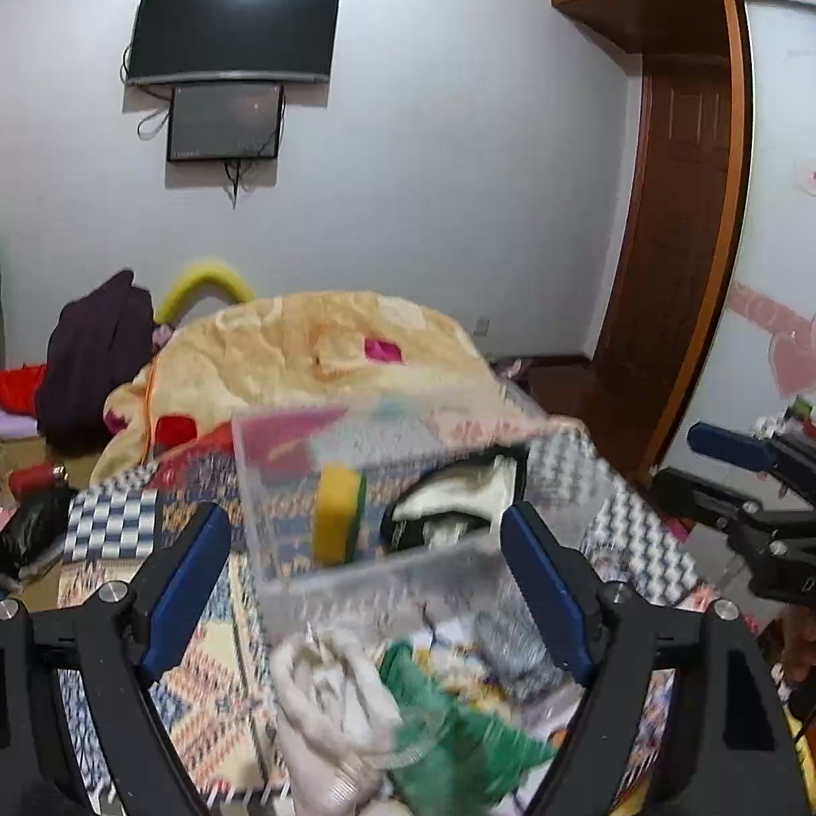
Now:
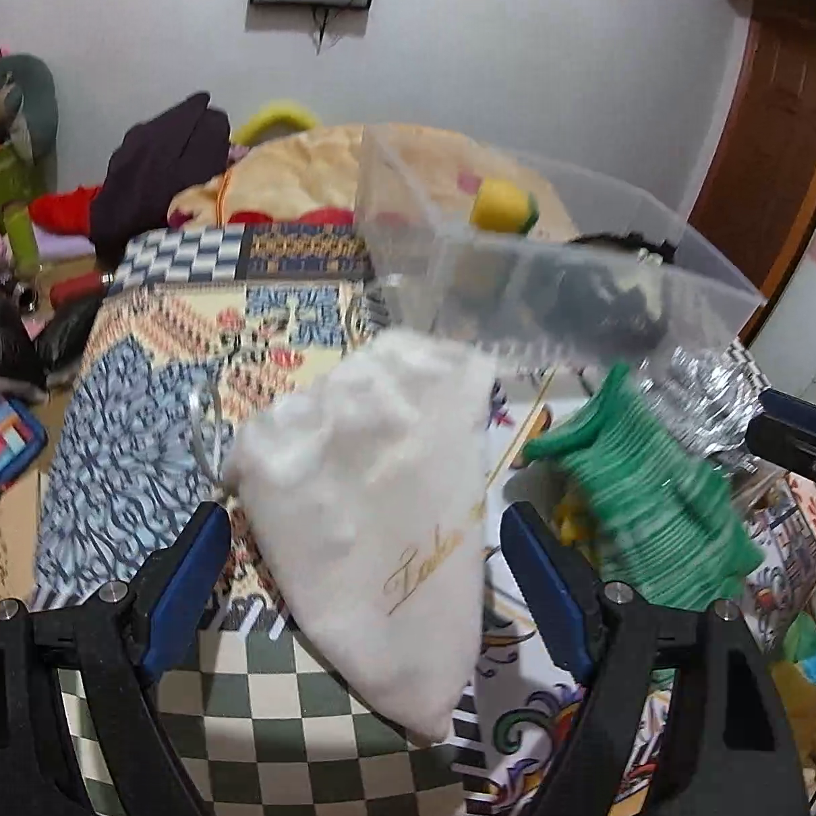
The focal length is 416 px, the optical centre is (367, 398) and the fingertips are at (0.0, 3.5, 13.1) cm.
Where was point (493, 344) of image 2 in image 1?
[346, 601]
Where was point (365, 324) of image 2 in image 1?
[249, 596]
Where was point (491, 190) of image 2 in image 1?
[326, 492]
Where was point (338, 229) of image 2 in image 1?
[229, 490]
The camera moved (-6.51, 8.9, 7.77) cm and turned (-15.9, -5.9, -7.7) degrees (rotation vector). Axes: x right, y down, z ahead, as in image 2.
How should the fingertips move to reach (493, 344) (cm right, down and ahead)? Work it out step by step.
In image 1: (346, 601)
Lens distortion: too large to triangulate
Estimated depth: about 17.8 cm
Right of the camera: about 5.6 cm
Down from the camera: about -2.4 cm
From the fingertips = (right, down, depth) - fingertips = (5.6, -2.4, 17.8) - (0.0, 3.5, 13.1) = (5.6, -5.9, 4.7) cm
Would the fingertips close on that exact spot? no
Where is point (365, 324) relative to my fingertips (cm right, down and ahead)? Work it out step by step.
In image 1: (249, 596)
Lens distortion: too large to triangulate
Estimated depth: about 21.1 cm
Right of the camera = (x - centre x) * depth / focal length = (365 - 367) * 21.1 / 416 = -0.1 cm
Down from the camera = (y - centre y) * depth / focal length = (324 - 398) * 21.1 / 416 = -3.8 cm
From the fingertips = (right, down, depth) - fingertips = (-0.1, -3.8, 21.1) - (0.0, 3.5, 13.1) = (-0.1, -7.3, 8.0) cm
Would the fingertips close on that exact spot? no
